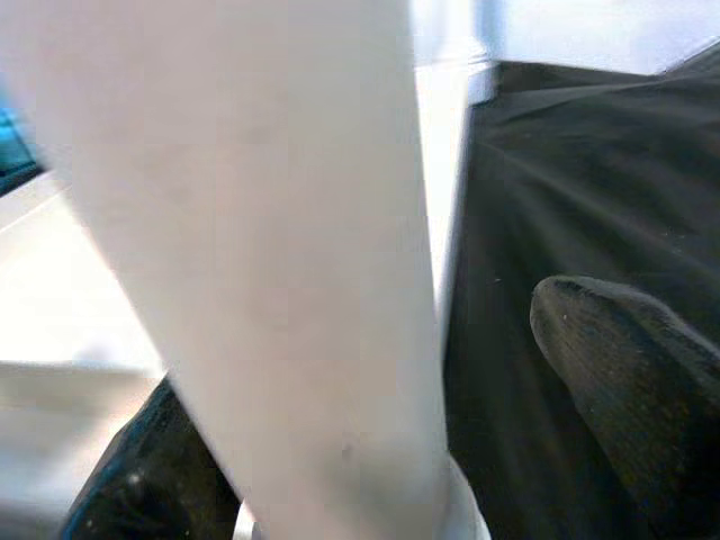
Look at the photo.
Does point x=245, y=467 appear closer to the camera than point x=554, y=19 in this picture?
yes
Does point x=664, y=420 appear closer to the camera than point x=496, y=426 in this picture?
yes
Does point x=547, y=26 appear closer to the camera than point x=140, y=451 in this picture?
no
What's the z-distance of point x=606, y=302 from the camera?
2.9 inches
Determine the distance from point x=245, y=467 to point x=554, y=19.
20.7 inches
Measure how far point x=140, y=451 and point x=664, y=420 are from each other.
2.8 inches
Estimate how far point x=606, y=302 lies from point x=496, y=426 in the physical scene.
4.6 inches
